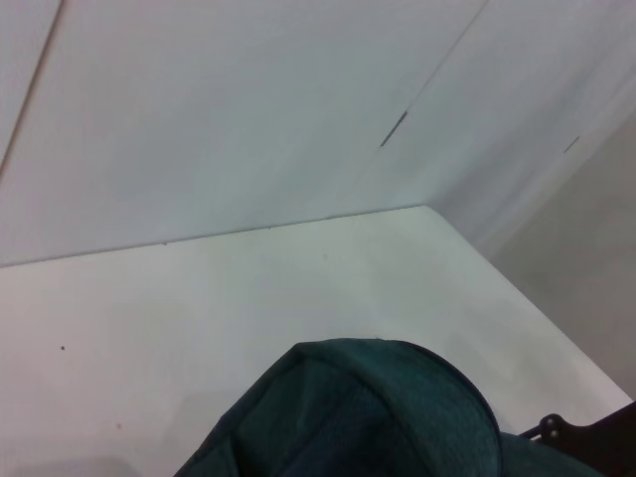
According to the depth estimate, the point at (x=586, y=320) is 1.487m from the camera.
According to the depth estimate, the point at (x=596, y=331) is 1.478m from the camera.
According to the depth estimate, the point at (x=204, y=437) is 0.375m from the camera.
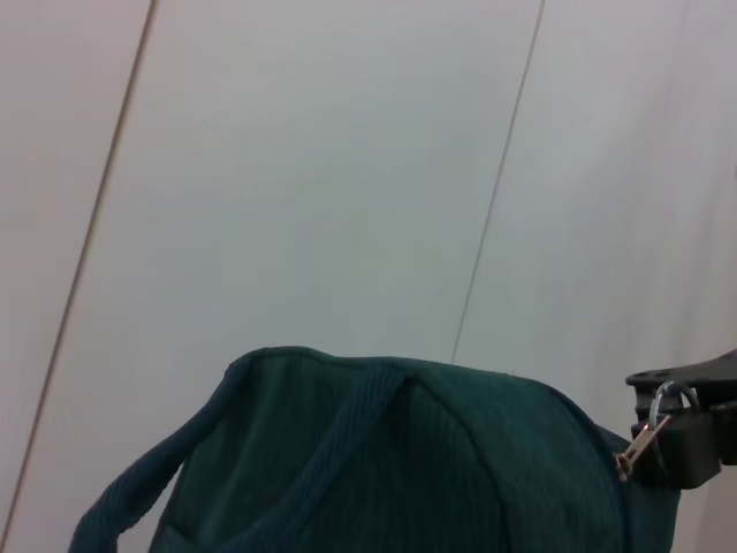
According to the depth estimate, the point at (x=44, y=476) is 0.377m from the camera.
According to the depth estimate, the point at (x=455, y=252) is 0.609m from the camera.
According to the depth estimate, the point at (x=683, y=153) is 0.954m from the camera.
